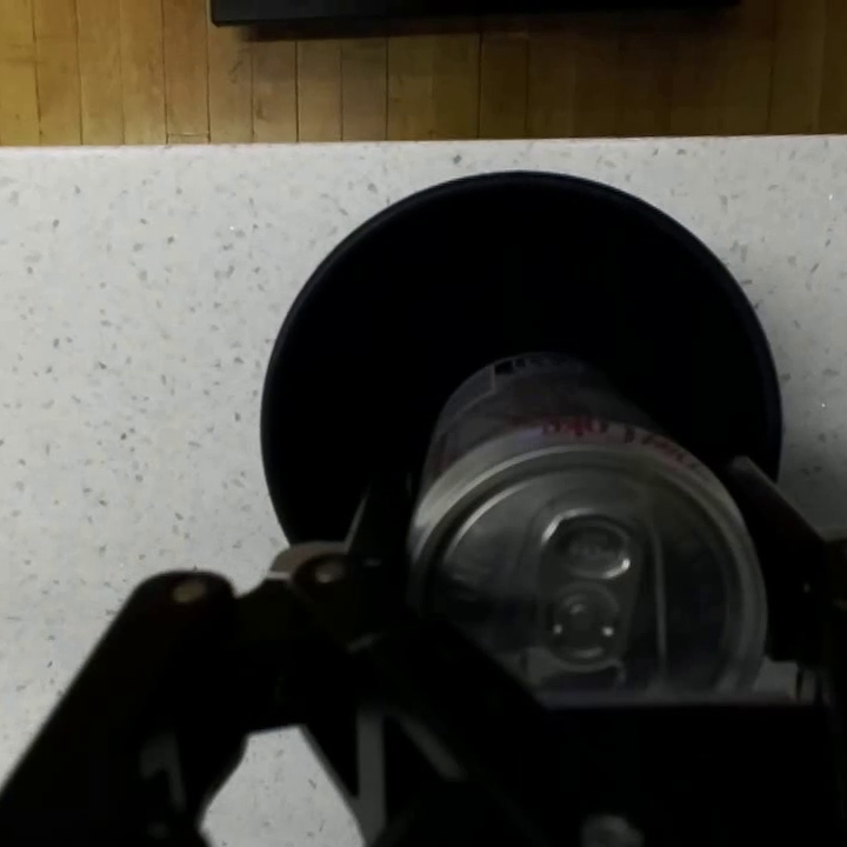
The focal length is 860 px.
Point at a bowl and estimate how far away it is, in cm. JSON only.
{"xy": [520, 269], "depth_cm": 22.5}
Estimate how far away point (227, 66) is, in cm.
111.7
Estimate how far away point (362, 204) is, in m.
0.26
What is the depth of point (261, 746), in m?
0.29
